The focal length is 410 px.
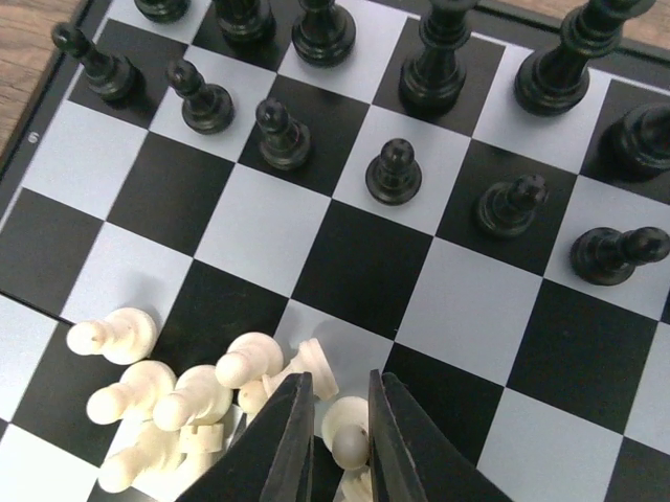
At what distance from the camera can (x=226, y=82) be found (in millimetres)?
129

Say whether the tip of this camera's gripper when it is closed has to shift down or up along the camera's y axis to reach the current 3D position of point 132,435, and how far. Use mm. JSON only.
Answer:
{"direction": "down", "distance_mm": 18}

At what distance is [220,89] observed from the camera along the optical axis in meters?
0.121

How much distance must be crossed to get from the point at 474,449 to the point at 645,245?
6.5 centimetres

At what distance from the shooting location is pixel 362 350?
0.113m

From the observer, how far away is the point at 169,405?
0.093 m

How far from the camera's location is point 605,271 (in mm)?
105

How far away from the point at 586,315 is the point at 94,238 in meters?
0.145

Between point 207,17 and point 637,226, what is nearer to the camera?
point 637,226

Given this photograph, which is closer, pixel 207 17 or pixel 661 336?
pixel 661 336

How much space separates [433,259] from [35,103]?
0.140m

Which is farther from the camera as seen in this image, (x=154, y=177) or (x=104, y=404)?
(x=154, y=177)

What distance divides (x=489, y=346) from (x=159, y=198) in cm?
10.6

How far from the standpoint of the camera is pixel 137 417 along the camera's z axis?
115 mm

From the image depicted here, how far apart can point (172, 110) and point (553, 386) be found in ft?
0.453

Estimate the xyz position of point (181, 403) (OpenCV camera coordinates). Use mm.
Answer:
(-35, 35, 94)

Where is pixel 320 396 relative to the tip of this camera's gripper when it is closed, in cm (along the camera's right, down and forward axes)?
(-0.5, 0.3, 0.9)

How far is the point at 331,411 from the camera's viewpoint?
11.0cm

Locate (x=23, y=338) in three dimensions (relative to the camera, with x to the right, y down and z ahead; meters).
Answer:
(-0.094, 0.026, 0.122)

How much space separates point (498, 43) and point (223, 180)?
0.308 feet

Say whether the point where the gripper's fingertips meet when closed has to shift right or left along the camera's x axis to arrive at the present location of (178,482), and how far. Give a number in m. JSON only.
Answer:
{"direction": "left", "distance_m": 0.044}

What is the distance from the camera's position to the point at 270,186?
0.402 feet

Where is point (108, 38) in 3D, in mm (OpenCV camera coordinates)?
(-75, -71, 135)

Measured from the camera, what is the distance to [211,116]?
120mm

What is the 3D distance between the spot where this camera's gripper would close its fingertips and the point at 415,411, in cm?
2.7
